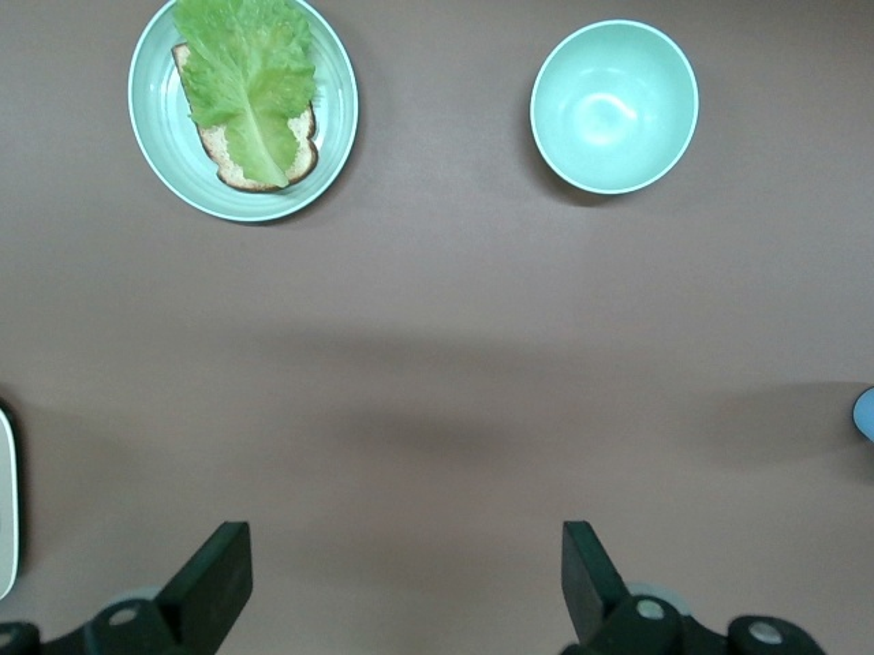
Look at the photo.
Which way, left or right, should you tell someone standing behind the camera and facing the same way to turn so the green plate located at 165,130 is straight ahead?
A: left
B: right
A
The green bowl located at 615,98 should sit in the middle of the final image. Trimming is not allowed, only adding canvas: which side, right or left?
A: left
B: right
B
